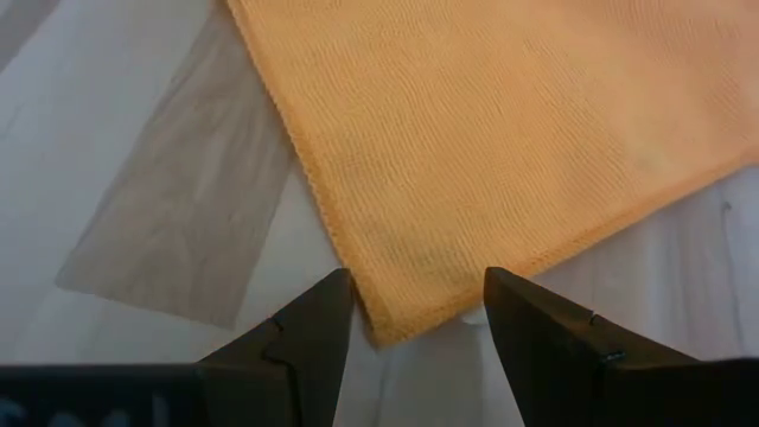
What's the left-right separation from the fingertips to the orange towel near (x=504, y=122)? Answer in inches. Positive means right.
+1.3
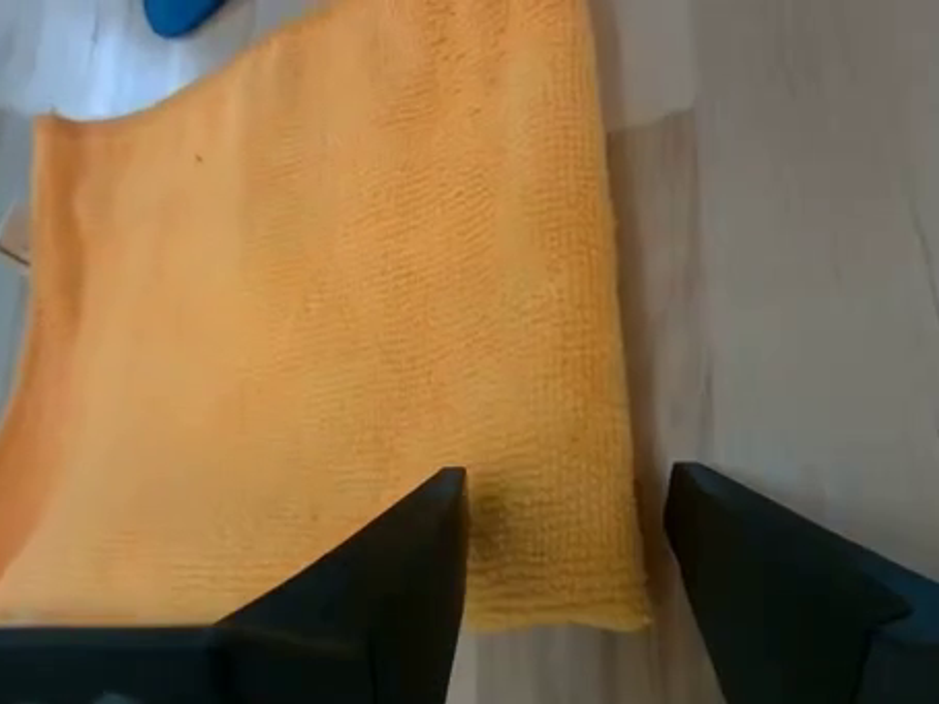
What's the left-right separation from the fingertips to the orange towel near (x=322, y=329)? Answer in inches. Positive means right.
-2.0
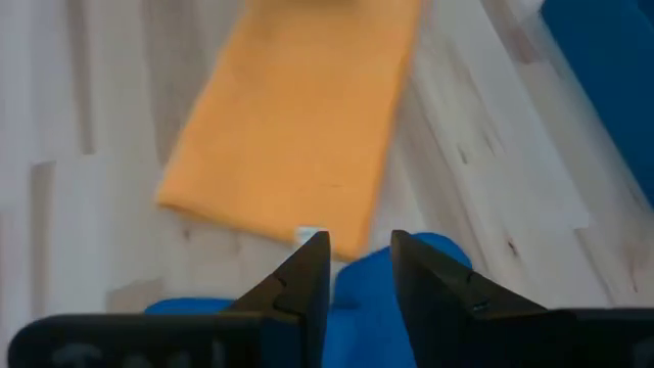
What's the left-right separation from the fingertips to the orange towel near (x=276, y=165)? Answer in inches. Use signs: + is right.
-1.8
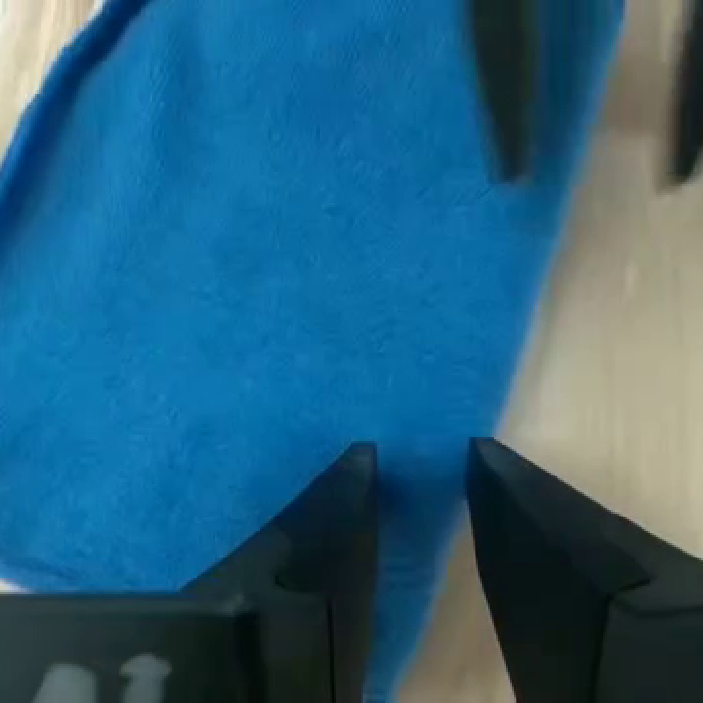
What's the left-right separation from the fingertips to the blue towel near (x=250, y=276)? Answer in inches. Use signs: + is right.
-1.4
